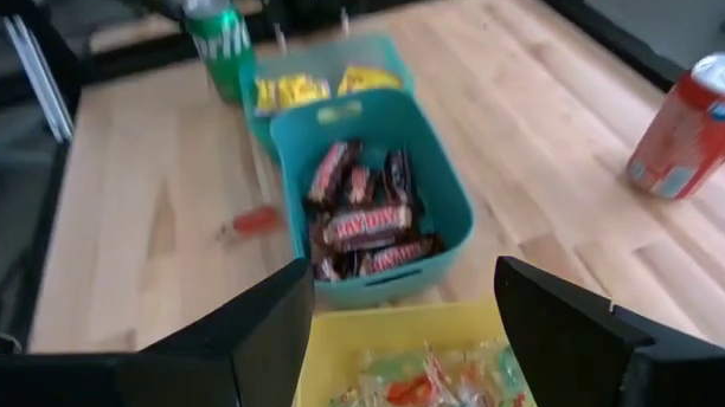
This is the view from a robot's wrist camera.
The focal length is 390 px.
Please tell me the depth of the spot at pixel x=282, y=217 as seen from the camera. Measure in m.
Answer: 0.406 metres.
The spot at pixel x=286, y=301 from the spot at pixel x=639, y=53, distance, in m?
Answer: 0.602 metres.
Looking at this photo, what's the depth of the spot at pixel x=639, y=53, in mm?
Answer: 493 millimetres.
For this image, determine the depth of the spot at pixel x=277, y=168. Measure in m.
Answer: 0.449 metres.
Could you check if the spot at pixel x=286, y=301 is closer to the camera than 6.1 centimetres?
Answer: No.
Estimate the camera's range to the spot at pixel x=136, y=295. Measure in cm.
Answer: 36.7 centimetres.
